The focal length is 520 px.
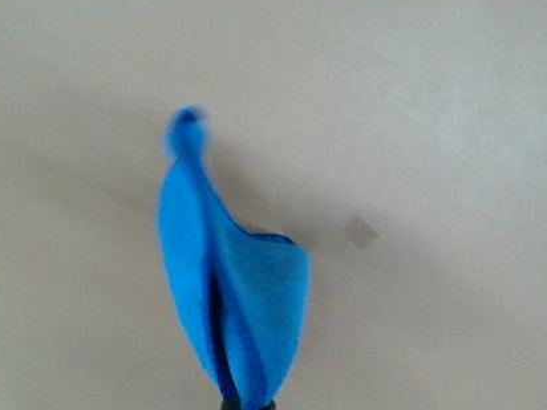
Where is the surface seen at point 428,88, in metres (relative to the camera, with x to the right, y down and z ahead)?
(0.148, -0.111, 0.496)

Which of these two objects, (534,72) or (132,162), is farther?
(132,162)

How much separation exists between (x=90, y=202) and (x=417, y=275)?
362 mm

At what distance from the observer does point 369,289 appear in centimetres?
53.0

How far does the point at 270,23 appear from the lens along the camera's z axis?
20.32 inches

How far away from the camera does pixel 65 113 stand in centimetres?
56.8

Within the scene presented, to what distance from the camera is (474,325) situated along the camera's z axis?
514mm

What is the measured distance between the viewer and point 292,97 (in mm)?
520

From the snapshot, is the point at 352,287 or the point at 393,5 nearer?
the point at 393,5

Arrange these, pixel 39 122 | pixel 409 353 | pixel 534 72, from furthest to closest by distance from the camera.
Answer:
1. pixel 39 122
2. pixel 409 353
3. pixel 534 72

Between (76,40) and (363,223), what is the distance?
1.169 feet

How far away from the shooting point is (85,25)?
0.55 metres

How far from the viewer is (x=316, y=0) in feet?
1.66

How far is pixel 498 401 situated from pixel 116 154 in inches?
19.06

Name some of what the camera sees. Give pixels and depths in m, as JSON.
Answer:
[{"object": "towel", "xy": [227, 289], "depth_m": 0.164}]

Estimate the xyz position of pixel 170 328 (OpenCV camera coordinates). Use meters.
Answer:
(-0.116, 0.141, 0.577)

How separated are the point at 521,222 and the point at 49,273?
20.31 inches

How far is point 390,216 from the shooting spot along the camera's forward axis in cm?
51.7
